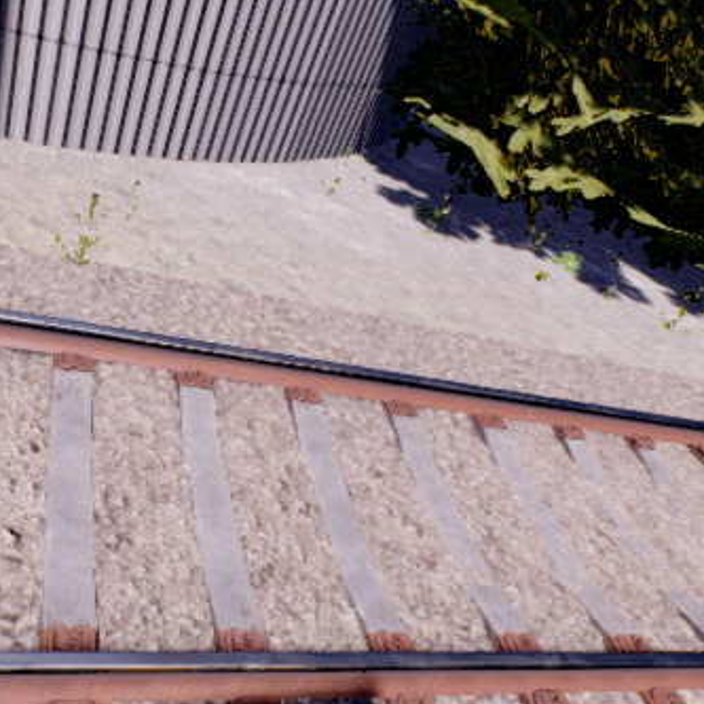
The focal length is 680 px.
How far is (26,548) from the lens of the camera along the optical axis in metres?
2.86

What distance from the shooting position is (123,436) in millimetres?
3658

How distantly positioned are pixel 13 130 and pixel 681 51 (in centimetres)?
749

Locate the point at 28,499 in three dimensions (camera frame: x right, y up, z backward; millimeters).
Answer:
(-1581, -726, -3049)

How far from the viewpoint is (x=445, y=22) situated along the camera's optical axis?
9635mm

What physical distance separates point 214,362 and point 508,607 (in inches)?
88.5

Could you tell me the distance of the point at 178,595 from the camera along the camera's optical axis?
3034mm

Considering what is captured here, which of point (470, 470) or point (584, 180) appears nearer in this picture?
point (470, 470)

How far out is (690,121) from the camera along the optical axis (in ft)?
26.7

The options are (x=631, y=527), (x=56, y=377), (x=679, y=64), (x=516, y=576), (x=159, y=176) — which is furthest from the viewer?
(x=679, y=64)

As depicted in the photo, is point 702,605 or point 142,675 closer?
point 142,675

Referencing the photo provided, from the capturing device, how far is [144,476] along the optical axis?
3503 mm

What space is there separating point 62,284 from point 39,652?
2.92 metres

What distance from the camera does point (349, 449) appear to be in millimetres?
4465

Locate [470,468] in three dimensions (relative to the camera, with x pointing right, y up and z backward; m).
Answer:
(0.77, -0.82, -4.87)

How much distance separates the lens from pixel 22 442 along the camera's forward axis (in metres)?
3.29

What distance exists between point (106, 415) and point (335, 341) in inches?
85.9

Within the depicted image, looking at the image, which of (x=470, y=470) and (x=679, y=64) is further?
(x=679, y=64)

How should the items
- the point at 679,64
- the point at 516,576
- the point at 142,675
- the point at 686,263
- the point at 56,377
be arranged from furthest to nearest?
the point at 686,263, the point at 679,64, the point at 516,576, the point at 56,377, the point at 142,675

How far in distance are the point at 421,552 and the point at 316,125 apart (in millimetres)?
6201

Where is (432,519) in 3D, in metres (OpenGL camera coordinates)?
(0.46, -1.04, -4.27)

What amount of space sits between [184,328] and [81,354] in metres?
0.93

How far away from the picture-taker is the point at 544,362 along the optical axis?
6.85 meters
